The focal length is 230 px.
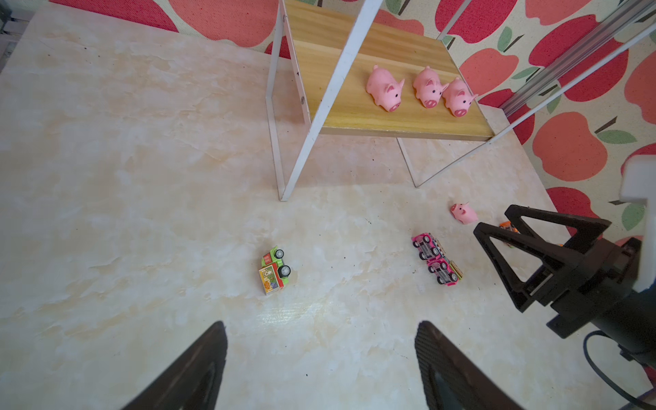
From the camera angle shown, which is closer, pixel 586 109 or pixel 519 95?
pixel 586 109

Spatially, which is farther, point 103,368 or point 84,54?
point 84,54

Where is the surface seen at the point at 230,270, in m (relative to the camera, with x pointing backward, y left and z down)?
(-0.298, 0.121, 0.085)

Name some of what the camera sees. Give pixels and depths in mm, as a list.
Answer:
- yellow-green truck (274,270): 290 mm

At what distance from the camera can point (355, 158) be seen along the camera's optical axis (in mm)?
452

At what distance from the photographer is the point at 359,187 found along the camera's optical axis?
0.424 meters

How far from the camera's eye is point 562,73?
2.122ft

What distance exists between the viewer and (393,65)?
0.324 metres

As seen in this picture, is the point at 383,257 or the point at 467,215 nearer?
the point at 383,257

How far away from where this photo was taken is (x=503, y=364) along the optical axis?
37.5 centimetres

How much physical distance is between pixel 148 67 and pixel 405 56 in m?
0.414

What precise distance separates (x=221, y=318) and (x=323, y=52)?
32.6 cm

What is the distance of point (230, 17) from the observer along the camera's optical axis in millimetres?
429

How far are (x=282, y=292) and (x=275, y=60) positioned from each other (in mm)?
338

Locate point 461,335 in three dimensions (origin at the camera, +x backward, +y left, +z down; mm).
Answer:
(-372, -224, 204)

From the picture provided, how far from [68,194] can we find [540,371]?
74.3cm

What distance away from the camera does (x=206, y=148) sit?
0.356 meters

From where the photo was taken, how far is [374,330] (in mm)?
328
